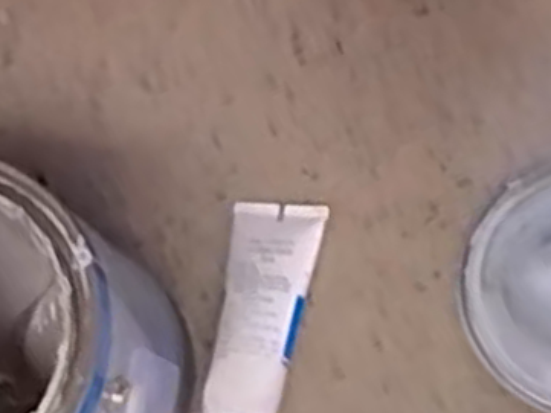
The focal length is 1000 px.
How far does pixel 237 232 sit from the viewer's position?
562 millimetres

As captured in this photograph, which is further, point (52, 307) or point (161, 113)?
point (161, 113)

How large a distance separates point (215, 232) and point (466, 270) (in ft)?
0.470

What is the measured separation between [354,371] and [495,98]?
176 millimetres

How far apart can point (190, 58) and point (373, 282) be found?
175mm

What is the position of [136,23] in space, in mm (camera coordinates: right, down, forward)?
(-82, -110, 615)

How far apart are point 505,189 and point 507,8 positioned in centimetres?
11.4

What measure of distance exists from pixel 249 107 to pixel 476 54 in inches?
5.40

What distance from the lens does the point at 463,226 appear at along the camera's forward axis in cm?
55.2

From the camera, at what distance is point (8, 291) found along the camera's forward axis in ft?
1.613

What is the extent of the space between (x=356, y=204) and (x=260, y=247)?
0.199 feet

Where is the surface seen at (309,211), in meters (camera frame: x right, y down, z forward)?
(0.019, 0.003, 0.561)

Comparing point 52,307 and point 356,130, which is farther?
point 356,130

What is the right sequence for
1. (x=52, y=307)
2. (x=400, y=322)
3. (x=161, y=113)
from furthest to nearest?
(x=161, y=113)
(x=400, y=322)
(x=52, y=307)

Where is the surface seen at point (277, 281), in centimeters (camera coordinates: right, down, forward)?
(0.1, 4.0, 54.0)

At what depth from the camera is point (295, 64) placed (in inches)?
23.34

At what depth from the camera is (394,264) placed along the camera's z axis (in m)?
0.554

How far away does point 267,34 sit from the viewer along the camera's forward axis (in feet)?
1.967

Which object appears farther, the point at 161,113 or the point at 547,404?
the point at 161,113

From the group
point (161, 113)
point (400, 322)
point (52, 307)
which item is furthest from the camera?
point (161, 113)

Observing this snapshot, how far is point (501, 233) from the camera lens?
544 mm

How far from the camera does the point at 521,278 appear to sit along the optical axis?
534mm

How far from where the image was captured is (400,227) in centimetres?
56.0
